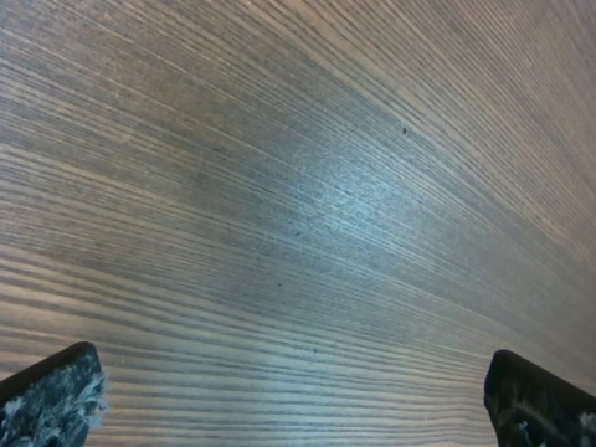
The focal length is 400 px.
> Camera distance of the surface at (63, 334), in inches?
6.7 in
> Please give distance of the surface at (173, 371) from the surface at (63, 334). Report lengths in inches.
2.3 in
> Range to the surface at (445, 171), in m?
0.241 m
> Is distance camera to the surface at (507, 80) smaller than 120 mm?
Nope
